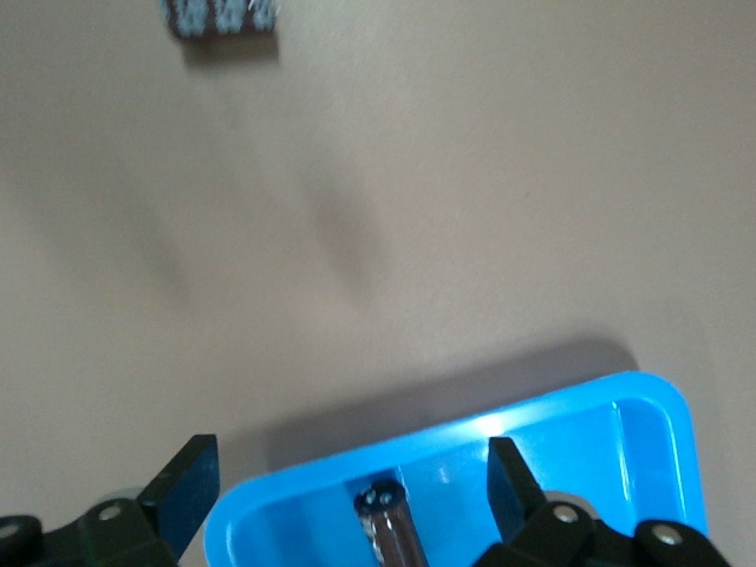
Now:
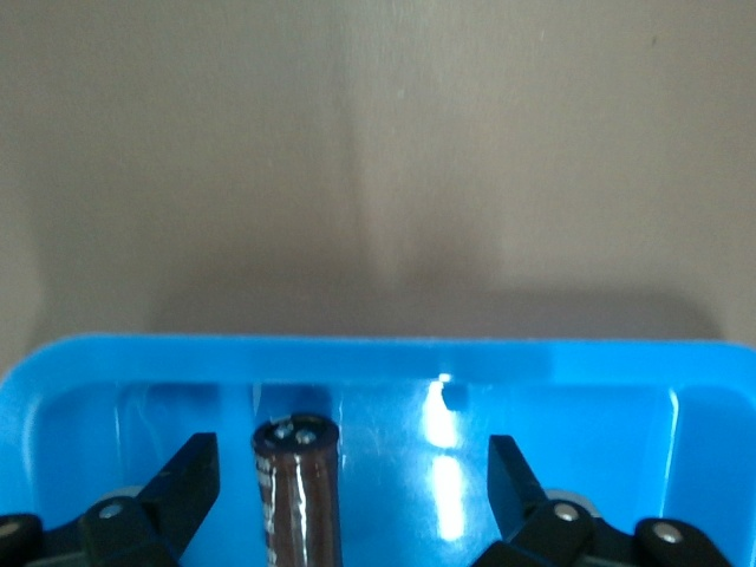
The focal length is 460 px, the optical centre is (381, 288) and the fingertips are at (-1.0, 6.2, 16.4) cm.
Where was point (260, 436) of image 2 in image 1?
[358, 505]
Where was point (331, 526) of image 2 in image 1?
[416, 546]
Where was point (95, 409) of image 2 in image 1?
[256, 522]
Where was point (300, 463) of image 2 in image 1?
[388, 516]
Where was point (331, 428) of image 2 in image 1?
[399, 487]
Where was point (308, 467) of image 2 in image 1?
[393, 517]
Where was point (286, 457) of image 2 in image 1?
[378, 515]
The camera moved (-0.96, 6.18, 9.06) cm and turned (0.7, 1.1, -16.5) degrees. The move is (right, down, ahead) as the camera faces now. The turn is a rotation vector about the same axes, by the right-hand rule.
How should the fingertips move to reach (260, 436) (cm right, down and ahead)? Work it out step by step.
In image 1: (358, 505)
Lens distortion: small
Without the rotation = (358, 505) rotated by (-0.7, -1.1, 16.5) degrees = (287, 495)
Disparity in y = 495 - 436 = 59 px
Pixels from centre = 495 - 288 = 207 px
Depth = (focal length · move down - pixels from centre · move ahead) / disparity = (460 · 6.18 - 207 · 9.06) / 59 = (2842.8 - 1875.42) / 59 = 967.38 / 59 = 16.4 cm
Right of the camera = (x - centre x) · depth / focal length = (260 - 381) · 16.4 / 460 = -4.3 cm
Down from the camera = (y - centre y) · depth / focal length = (436 - 288) · 16.4 / 460 = 5.3 cm
Offset = (right, down, depth) - fingertips = (-4.3, 5.3, 16.4) - (-1.0, 6.2, 16.4) = (-3.3, -0.9, 0.0) cm
Between the fingers? maybe
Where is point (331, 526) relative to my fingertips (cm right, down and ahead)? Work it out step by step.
In image 1: (416, 546)
Lens distortion: small, but the point shifts too little to triangulate reliably
Depth ≈ 15.5 cm
Right of the camera = (x - centre x) · depth / focal length = (331 - 381) · 15.5 / 460 = -1.7 cm
Down from the camera = (y - centre y) · depth / focal length = (526 - 288) · 15.5 / 460 = 8.0 cm
Offset = (right, down, depth) - fingertips = (-1.7, 8.0, 15.5) - (-1.0, 6.2, 16.4) = (-0.7, 1.8, -0.9) cm
Between the fingers? maybe
